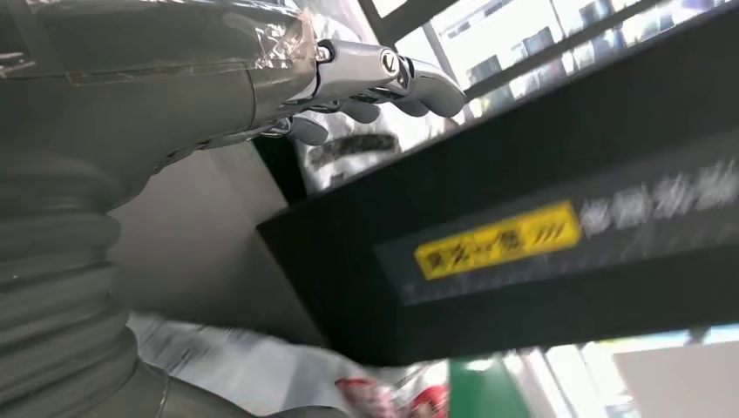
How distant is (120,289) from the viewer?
0.656 feet

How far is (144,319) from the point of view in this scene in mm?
204

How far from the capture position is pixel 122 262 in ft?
0.673
